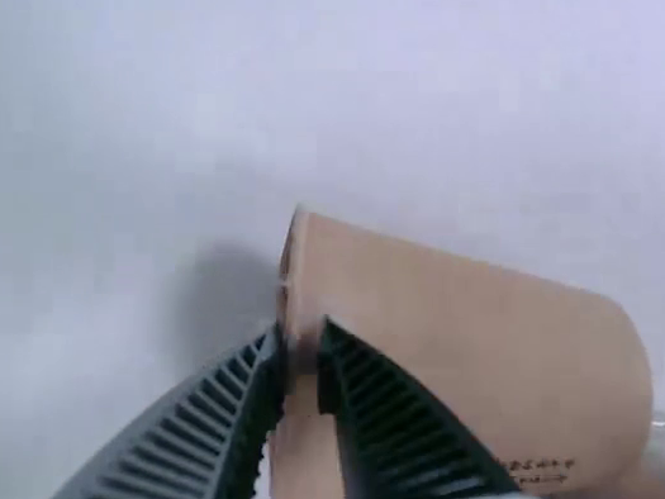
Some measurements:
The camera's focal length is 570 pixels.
<question>Camera distance of the spot at pixel <119, 223>?</question>
<answer>~16.9 cm</answer>
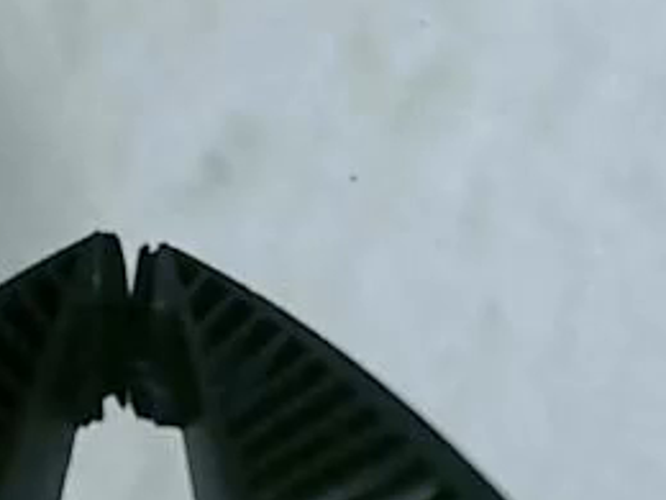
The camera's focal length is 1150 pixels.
<question>Camera distance of the spot at pixel <318, 44>?</question>
<answer>~16.9 cm</answer>
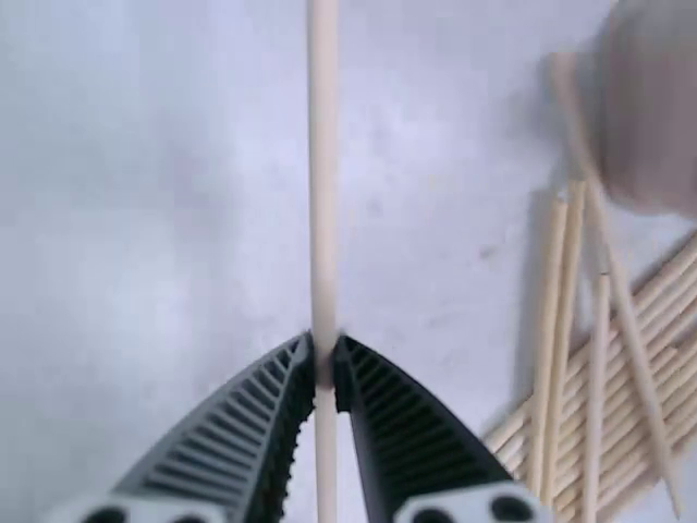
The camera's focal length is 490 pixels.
<question>Camera distance of the spot at pixel <430, 126>?</question>
<answer>~15.6 cm</answer>
